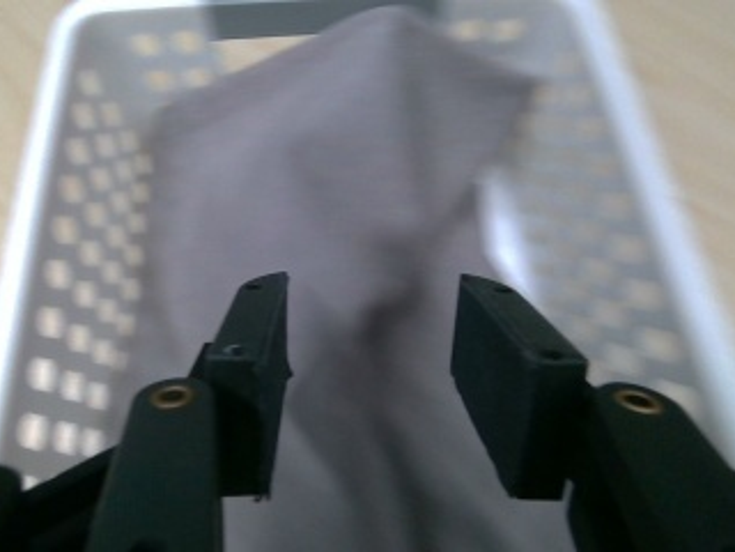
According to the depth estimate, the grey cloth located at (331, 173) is 198 mm from the camera.
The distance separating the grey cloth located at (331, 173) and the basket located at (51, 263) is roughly 106 mm.
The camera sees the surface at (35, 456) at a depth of 115 mm.
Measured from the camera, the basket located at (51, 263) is 128 mm away.
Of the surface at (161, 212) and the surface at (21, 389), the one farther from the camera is the surface at (161, 212).
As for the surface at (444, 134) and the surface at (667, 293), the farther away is the surface at (444, 134).
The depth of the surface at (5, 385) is 105 mm.
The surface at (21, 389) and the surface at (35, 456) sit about 18 mm from each other.
